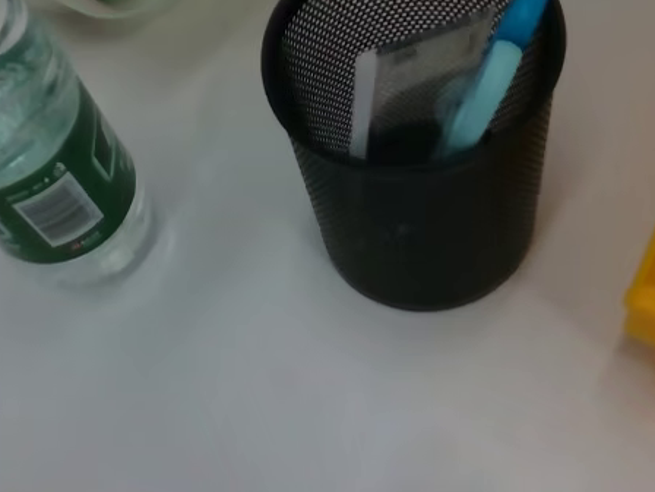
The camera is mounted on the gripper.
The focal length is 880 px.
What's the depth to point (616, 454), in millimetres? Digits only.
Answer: 286
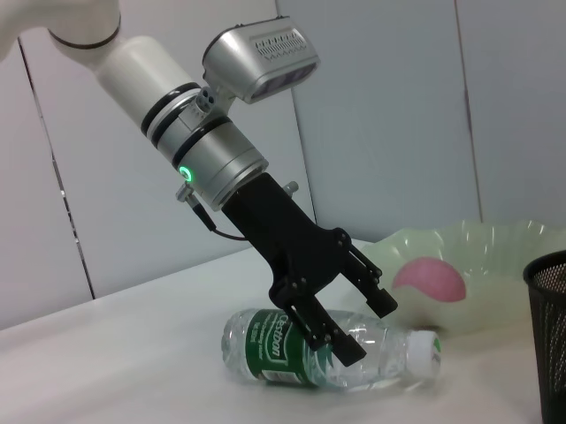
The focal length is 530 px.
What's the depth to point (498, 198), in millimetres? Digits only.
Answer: 615
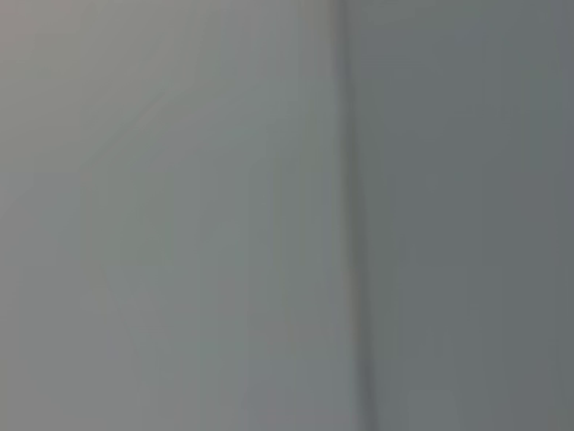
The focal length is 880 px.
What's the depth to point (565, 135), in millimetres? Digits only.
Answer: 653
